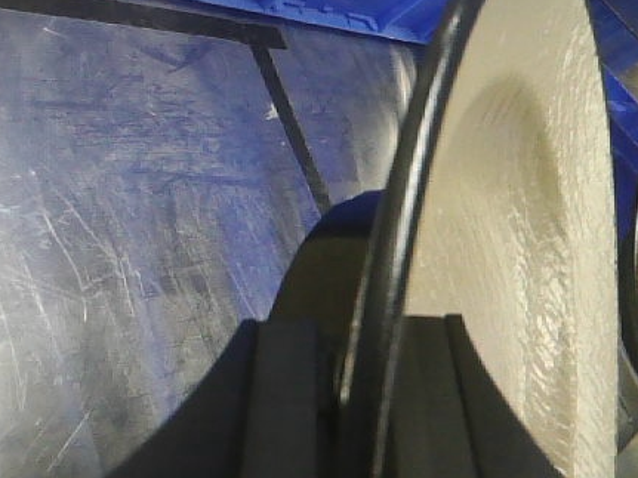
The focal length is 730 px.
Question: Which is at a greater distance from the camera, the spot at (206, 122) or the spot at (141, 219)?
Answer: spot at (206, 122)

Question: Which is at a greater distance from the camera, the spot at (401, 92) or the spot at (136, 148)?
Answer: spot at (401, 92)

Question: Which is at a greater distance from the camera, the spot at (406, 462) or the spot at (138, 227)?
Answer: spot at (138, 227)

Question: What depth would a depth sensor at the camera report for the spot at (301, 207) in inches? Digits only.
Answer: 17.1

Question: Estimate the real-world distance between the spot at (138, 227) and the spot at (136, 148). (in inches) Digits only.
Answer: 1.7

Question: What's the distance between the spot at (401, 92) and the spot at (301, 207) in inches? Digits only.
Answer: 7.7

